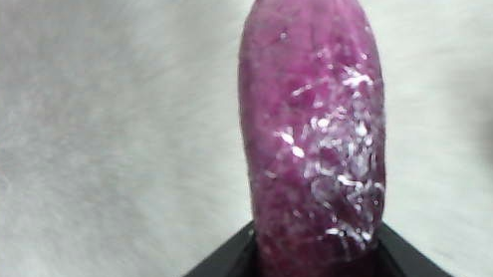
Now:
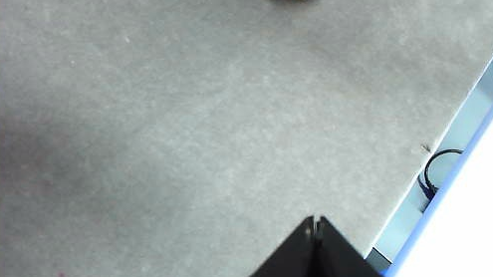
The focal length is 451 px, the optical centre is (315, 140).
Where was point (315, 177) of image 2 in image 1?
out of view
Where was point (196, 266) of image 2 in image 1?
out of view
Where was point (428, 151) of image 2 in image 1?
out of view
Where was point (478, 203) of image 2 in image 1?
out of view
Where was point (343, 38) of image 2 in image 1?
out of view
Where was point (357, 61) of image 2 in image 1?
out of view
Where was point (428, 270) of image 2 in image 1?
out of view
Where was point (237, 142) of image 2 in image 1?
out of view
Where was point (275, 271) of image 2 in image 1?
on the gripper
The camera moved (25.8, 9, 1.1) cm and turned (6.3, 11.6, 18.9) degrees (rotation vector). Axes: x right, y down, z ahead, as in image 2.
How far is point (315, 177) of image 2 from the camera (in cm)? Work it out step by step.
Same point in image 1: out of view, so can't triangulate
Depth by eye ≈ 34.1 cm
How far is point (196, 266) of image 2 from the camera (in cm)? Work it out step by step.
Same point in image 1: out of view, so can't triangulate
Depth by eye ≈ 29.2 cm
